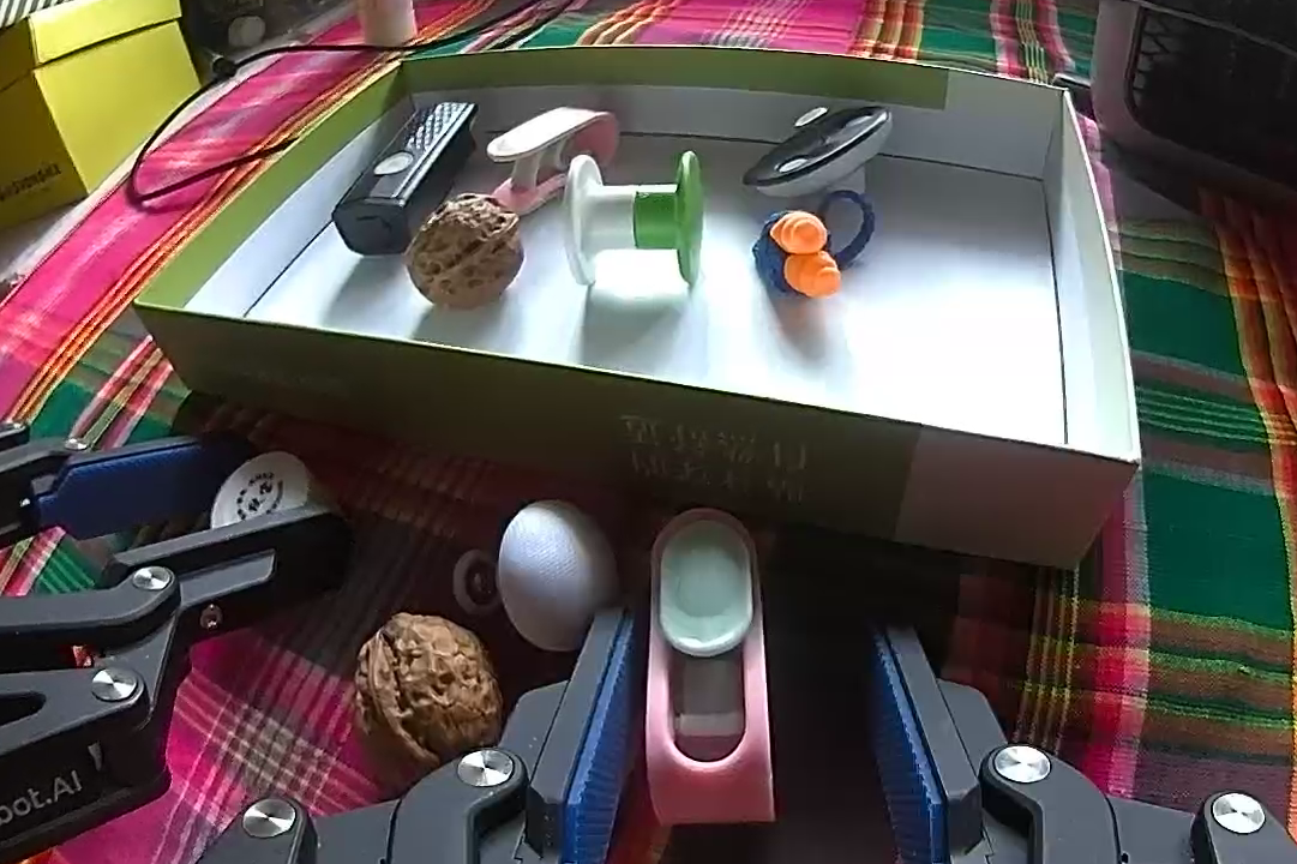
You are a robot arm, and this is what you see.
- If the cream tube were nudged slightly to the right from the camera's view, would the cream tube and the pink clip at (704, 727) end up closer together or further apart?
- Closer together
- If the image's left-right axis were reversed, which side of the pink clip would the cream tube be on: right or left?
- Right
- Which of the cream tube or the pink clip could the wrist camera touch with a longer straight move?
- The cream tube
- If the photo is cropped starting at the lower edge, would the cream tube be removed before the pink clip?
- No
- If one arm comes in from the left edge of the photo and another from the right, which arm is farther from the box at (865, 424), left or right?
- Left
